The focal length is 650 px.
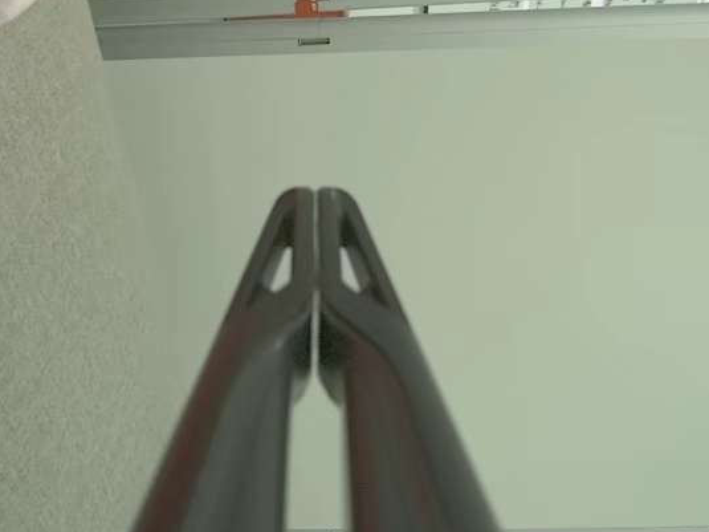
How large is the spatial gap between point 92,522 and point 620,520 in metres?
1.092

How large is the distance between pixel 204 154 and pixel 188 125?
43 millimetres

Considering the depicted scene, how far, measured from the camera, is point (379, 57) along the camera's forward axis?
2.282ft

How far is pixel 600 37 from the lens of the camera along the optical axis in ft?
2.249

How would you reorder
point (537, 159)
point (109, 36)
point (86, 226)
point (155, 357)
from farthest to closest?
1. point (537, 159)
2. point (109, 36)
3. point (155, 357)
4. point (86, 226)

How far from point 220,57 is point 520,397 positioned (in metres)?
0.675

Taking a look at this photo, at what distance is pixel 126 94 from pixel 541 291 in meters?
0.594

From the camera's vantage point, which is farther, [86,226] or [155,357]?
[155,357]

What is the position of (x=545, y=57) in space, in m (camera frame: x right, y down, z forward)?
(0.209, -0.226, 0.700)

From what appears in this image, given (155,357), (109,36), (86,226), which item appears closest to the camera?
(86,226)

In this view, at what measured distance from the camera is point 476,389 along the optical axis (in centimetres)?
102.7

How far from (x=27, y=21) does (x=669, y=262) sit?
32.47 inches

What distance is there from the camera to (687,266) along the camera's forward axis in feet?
2.885

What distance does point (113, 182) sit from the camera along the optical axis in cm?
39.2

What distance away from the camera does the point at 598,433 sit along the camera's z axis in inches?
42.62

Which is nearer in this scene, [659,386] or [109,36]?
[109,36]

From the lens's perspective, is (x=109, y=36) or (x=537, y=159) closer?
(x=109, y=36)

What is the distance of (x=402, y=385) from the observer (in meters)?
0.075

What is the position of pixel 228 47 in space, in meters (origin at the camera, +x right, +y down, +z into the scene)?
(-0.137, -0.240, 0.683)

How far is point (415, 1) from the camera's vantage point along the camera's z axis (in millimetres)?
658

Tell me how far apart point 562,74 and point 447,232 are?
0.240 metres

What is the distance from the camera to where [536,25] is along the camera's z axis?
2.219 feet

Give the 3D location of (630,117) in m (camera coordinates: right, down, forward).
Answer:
(0.313, -0.169, 0.746)
